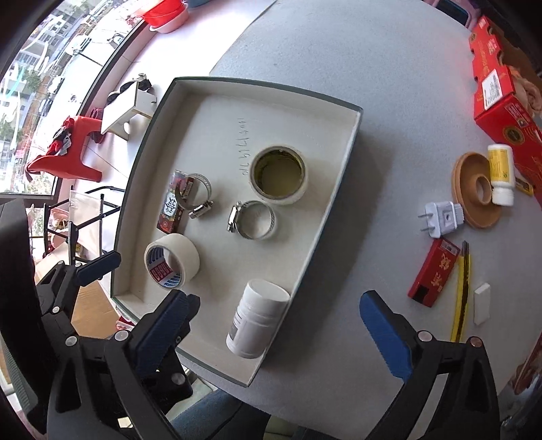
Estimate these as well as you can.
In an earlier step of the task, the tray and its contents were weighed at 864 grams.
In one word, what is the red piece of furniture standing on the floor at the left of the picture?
Chair
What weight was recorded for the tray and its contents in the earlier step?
864 grams
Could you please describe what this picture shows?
The picture shows an overhead view of a grey table holding a pale tray with hose clamps, tape rolls, a white bottle and other small items, with more objects lying to its right and black gripper parts at the lower edges.
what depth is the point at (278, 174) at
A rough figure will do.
I'd say 18 cm.
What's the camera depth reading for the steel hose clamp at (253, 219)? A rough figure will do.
About 19 cm from the camera.
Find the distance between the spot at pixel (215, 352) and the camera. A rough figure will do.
The depth is 20 cm.
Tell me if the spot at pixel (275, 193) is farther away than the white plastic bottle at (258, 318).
Yes
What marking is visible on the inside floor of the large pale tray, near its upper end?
Raised embossed lettering
